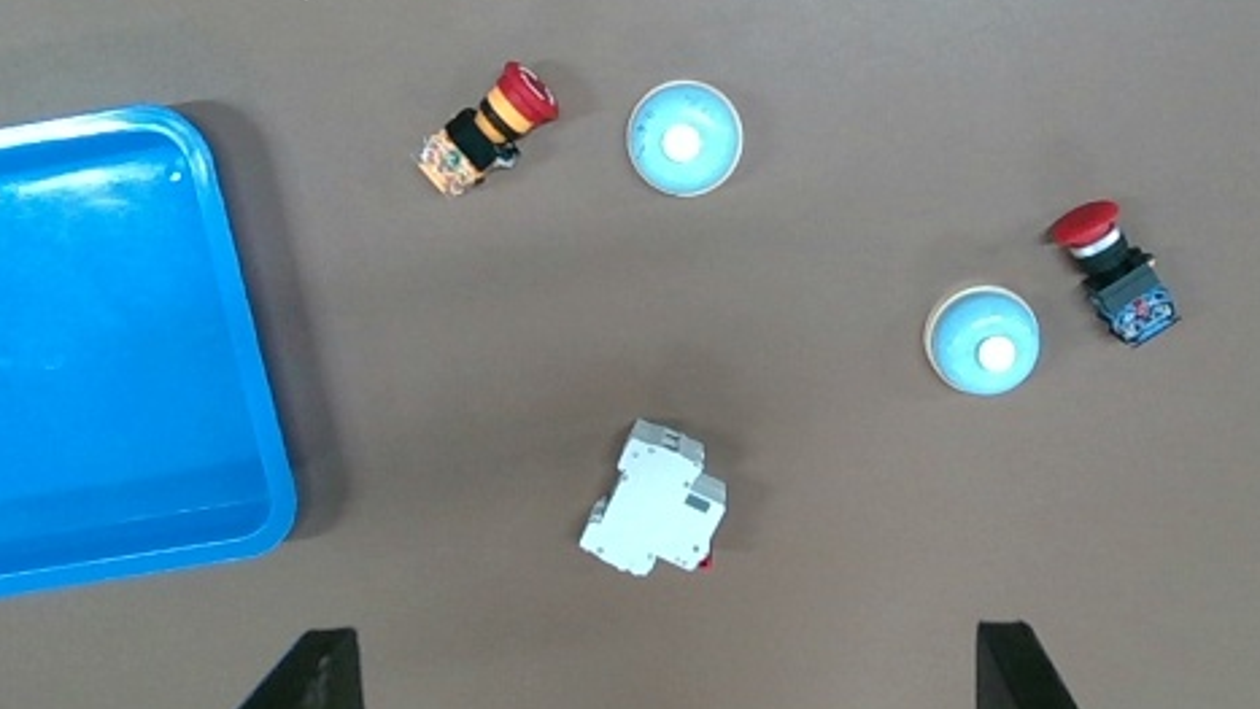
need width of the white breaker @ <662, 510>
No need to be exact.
6 centimetres
